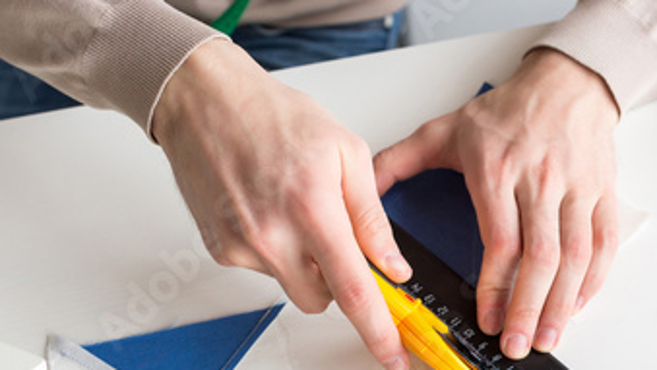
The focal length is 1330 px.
Camera distance of the blue fabric triangle at [440, 217]? Use cm. Return JSON. -> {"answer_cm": 75.0}
